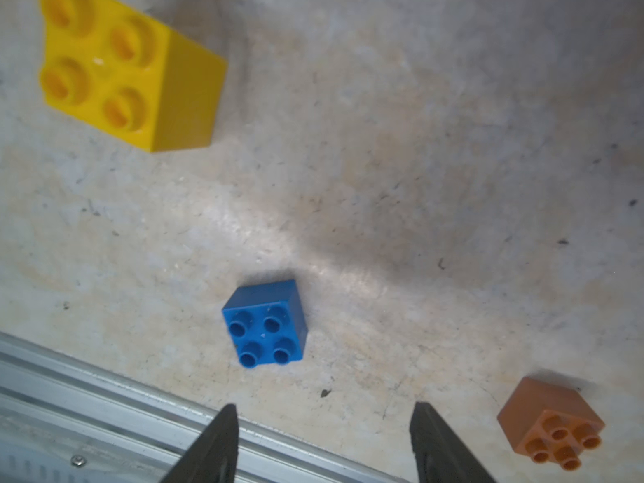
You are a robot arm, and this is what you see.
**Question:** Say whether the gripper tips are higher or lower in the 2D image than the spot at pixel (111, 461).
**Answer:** higher

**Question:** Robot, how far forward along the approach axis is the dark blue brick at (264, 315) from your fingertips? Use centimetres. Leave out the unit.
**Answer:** 3.4

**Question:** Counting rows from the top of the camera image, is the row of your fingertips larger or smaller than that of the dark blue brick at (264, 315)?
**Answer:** larger

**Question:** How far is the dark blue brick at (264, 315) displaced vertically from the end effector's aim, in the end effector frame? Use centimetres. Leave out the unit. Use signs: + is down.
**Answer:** -1.0

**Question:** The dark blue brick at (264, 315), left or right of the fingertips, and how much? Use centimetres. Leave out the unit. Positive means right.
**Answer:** -3.0

